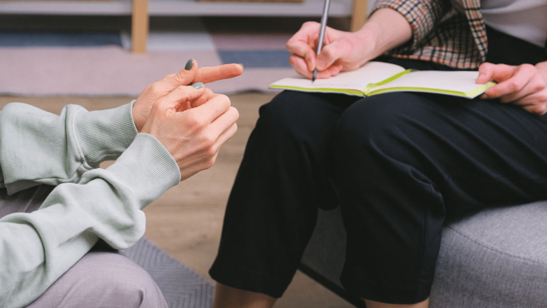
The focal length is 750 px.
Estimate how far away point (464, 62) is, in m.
1.220
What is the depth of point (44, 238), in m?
0.774
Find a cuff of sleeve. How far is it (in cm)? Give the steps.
Location: (146, 169)
Edges: (133, 141), (160, 195)
Size in the image = √((160 - 133)² + (195 - 141)²) = 60 px
Actual size ≈ 6.8 cm
Distance = focal length × actual size / size in the image = 750 × 6.8 / 60 = 85.0 cm
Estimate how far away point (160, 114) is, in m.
0.860
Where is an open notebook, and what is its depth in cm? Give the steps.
Location: (389, 81)
Edges: (270, 86), (492, 82)
Size in the image = √((492 - 270)² + (86 - 82)²) = 222 px
Actual size ≈ 32.9 cm
Distance = focal length × actual size / size in the image = 750 × 32.9 / 222 = 111.1 cm
